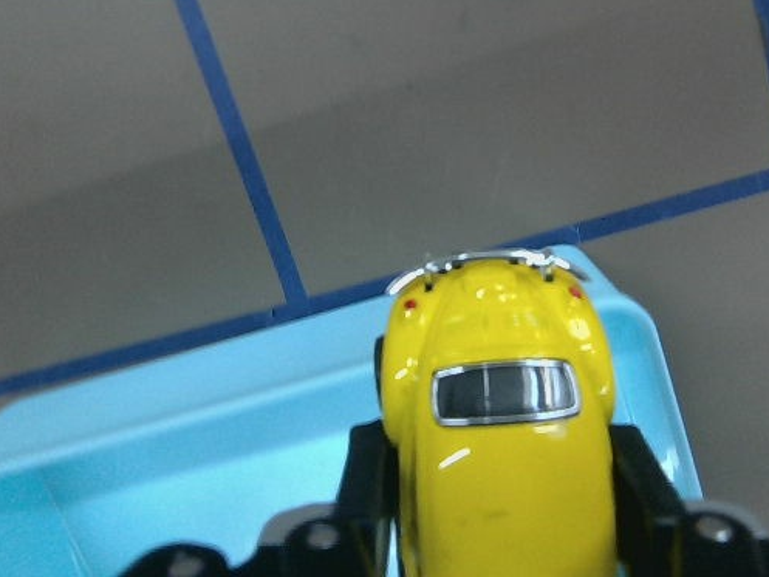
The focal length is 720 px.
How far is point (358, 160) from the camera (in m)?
0.33
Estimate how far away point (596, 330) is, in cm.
14.5
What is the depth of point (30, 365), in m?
0.36
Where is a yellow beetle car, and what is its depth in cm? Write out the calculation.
Pixel: (495, 376)
Edge pixels: (382, 413), (611, 413)
Size in pixels = 611 - 382 = 229 px
True size ≈ 4.5 cm
Depth = focal length * true size / size in pixels = 720 * 4.5 / 229 = 14.1 cm
